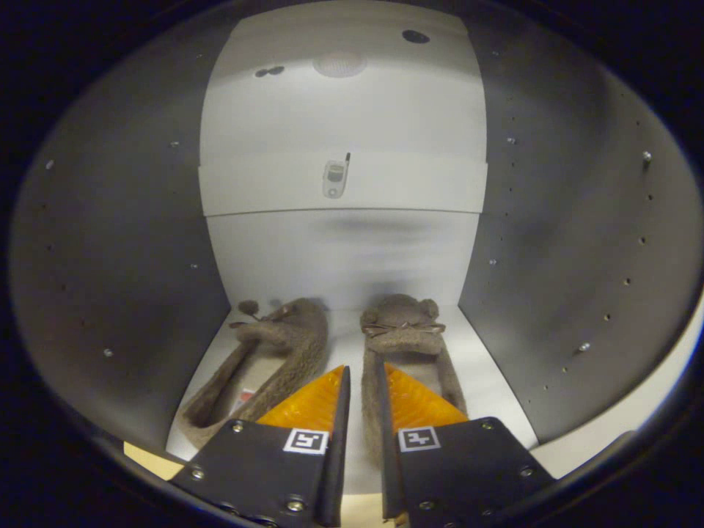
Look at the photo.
1. Say the depth of the cabinet shelf located at (478, 367). Use centimetres.
approximately 22 cm
2. what is distance of the spot at (168, 312) to the camera
Use centimetres.
approximately 19 cm
3. how far between the cabinet shelf located at (478, 367) and the spot at (488, 226)
Use centimetres.
approximately 18 cm
4. Work out how far the spot at (295, 126) is from the spot at (542, 147). Use centimetres.
approximately 24 cm
5. What's the z-distance of the spot at (479, 147) from the camera in centimetres?
approximately 22 cm
6. For the spot at (295, 126) and the spot at (543, 186), whose distance to the camera is larger?
the spot at (295, 126)
7. The spot at (196, 224) from the spot at (543, 186), distance in centimetres?
approximately 37 cm
8. What's the range from the camera to the spot at (488, 226) in centimetres?
approximately 25 cm
